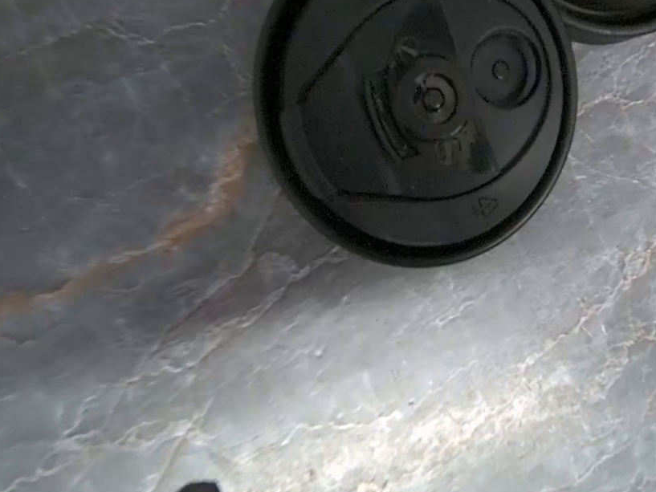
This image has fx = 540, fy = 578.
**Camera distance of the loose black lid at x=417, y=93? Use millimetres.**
133 mm.

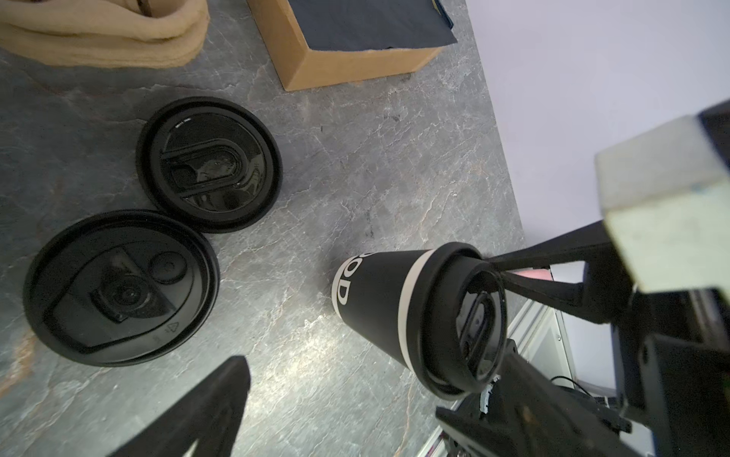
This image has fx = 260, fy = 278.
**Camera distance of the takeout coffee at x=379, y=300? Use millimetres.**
169 mm.

